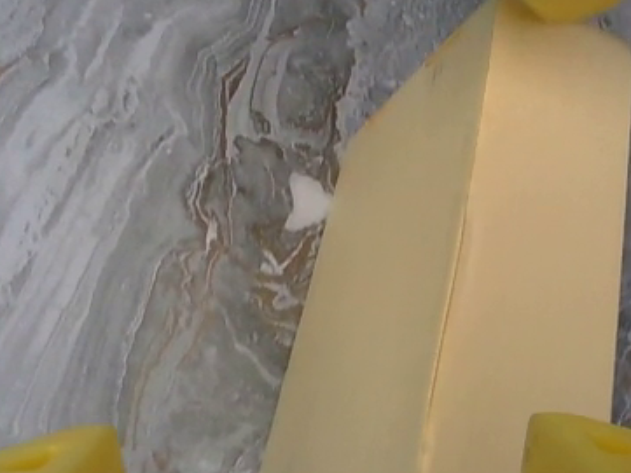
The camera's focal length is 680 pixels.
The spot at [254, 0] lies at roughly 0.260 meters from the camera.
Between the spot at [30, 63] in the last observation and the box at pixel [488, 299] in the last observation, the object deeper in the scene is the spot at [30, 63] in the last observation.
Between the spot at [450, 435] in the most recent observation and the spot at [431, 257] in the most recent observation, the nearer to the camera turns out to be the spot at [450, 435] in the most recent observation.
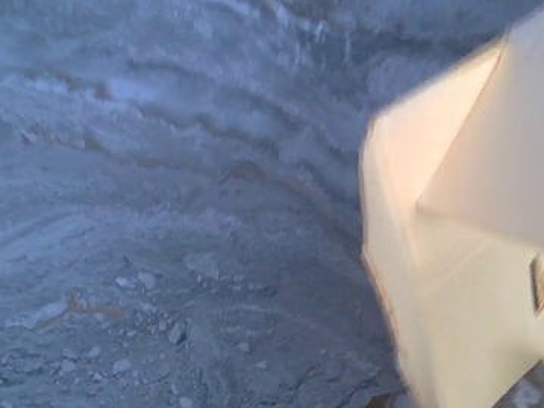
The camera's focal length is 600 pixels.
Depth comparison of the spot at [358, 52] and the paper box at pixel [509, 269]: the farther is the spot at [358, 52].
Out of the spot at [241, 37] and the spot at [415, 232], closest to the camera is the spot at [415, 232].
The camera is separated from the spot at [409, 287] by 0.126 meters.
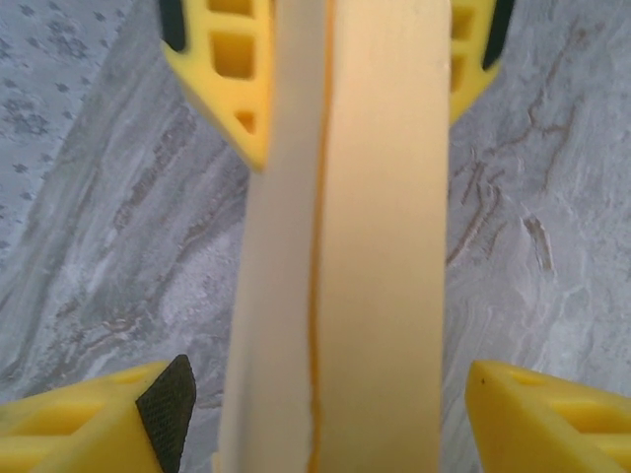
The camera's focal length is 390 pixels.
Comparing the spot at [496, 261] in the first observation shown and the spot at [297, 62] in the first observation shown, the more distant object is the spot at [297, 62] in the first observation shown.
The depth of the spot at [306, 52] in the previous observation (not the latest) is 0.214 meters.
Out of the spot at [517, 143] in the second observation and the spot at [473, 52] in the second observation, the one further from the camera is the spot at [473, 52] in the second observation.
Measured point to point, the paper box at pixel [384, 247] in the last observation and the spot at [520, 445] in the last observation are 0.043 meters apart.
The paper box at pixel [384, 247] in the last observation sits 0.063 meters from the camera.
